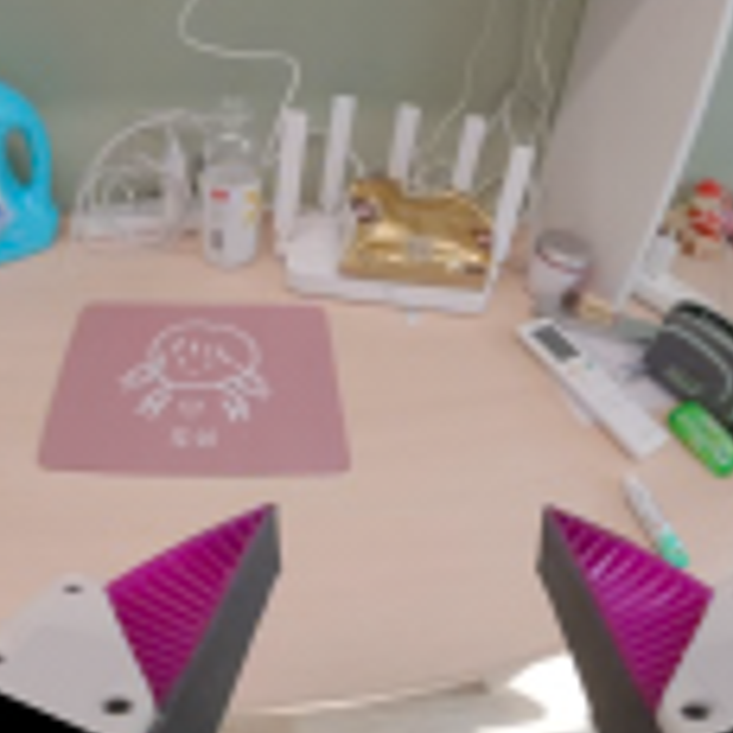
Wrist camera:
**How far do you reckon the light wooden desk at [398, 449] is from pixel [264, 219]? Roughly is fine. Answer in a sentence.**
The distance is about 38 centimeters.

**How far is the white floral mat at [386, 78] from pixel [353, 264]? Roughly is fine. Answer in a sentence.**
I don't see a white floral mat.

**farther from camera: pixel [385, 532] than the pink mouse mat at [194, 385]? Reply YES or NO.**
NO

